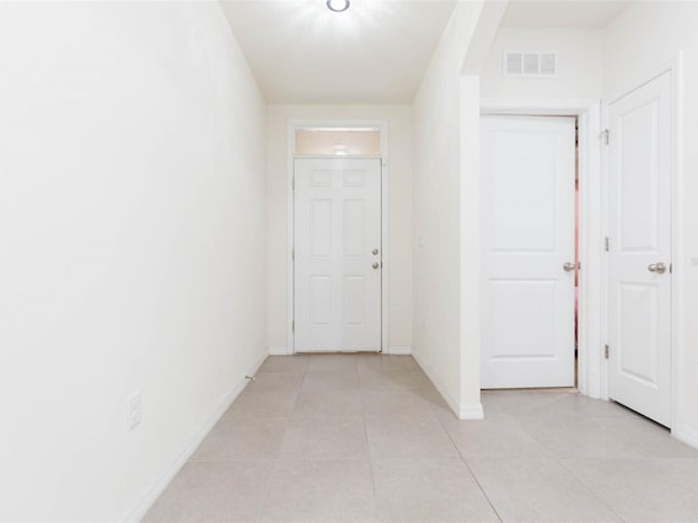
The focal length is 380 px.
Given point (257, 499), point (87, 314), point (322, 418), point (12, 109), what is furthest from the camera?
point (322, 418)

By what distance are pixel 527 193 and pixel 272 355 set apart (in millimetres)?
2713

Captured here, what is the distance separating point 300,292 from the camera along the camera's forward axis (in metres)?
3.88

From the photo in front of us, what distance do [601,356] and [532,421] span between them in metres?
0.82

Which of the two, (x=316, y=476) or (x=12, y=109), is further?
(x=316, y=476)

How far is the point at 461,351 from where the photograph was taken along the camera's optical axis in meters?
2.29

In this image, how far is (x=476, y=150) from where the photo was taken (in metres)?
2.26

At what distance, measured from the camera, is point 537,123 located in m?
2.74

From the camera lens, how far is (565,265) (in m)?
2.74

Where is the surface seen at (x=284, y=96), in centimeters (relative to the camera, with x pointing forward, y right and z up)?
(362, -62, 158)

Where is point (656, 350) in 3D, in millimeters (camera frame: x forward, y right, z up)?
(2204, 1757, -510)

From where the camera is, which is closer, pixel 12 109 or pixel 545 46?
pixel 12 109

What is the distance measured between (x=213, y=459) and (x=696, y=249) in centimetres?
260

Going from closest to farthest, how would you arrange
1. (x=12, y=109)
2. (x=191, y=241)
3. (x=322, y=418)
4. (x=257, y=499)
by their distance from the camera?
(x=12, y=109) < (x=257, y=499) < (x=191, y=241) < (x=322, y=418)

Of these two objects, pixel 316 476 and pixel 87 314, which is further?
pixel 316 476

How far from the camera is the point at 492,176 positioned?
2.72m

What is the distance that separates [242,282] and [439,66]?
7.03 ft

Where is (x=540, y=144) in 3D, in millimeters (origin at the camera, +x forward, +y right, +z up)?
(2743, 1365, 839)

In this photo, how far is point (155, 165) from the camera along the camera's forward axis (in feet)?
4.87

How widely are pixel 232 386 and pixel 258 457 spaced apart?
32.3 inches

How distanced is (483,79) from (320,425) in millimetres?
2503

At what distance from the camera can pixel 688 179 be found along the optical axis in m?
2.00

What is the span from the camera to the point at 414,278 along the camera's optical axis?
3754 millimetres
